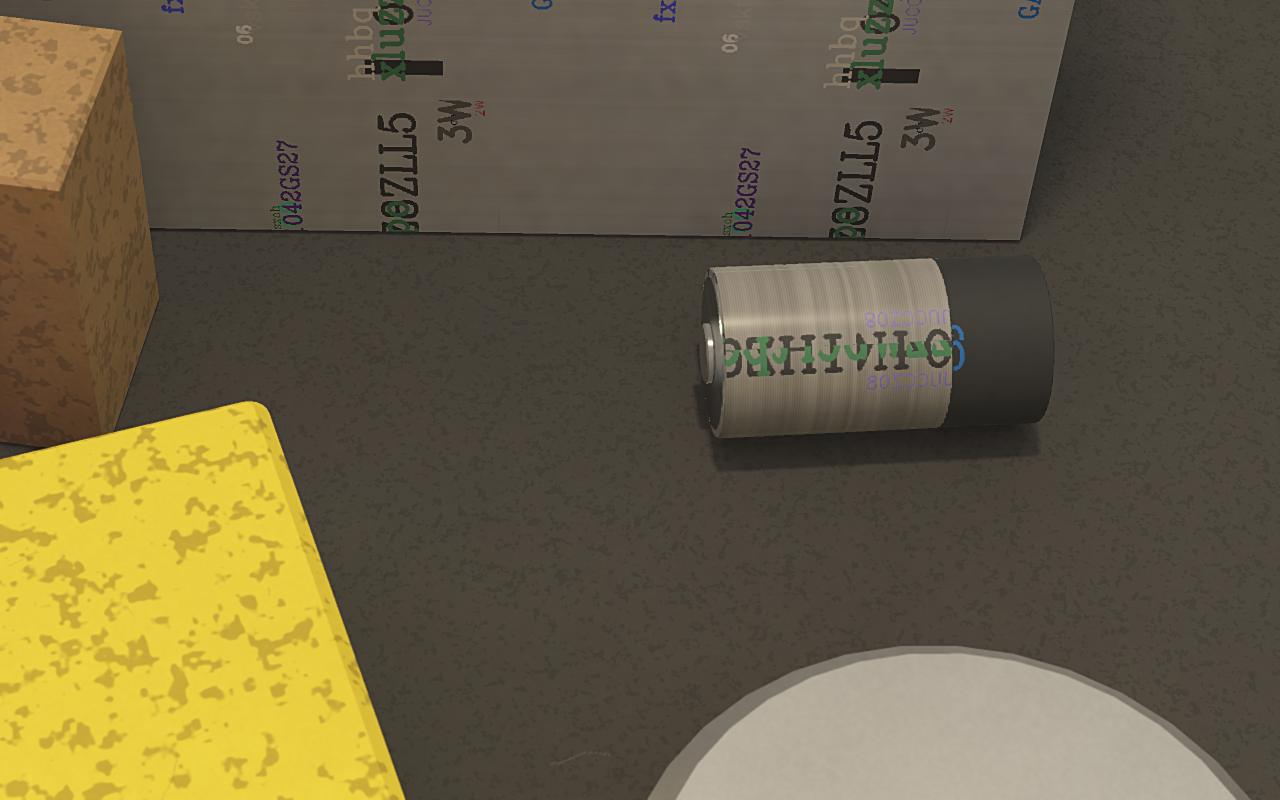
> Guess the length of the battery. Tell me briefly.
close to 53mm
> Before I do anything, I need to know how wide the battery is. Tell me briefly.
Something like 25mm.
